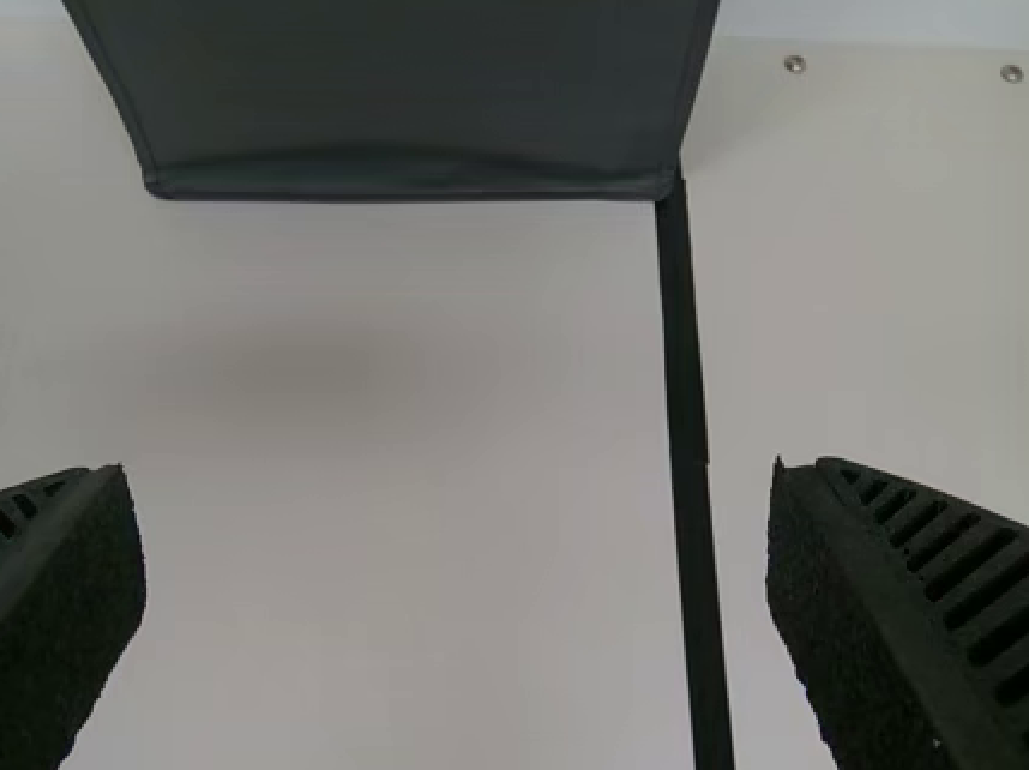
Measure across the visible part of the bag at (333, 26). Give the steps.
Actual size ~ 28.9 cm
Edges: (77, 26), (711, 26)
Size in pixels = 711 - 77 = 634 px
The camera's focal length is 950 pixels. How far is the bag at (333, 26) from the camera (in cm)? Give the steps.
Depth = focal length * actual size / size in pixels = 950 * 28.9 / 634 = 43.3 cm
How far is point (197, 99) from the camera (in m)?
0.463
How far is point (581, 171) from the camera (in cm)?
52.1
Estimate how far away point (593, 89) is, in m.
0.461
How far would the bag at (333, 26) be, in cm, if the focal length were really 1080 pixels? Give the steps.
Depth = focal length * actual size / size in pixels = 1080 * 28.9 / 634 = 49.2 cm
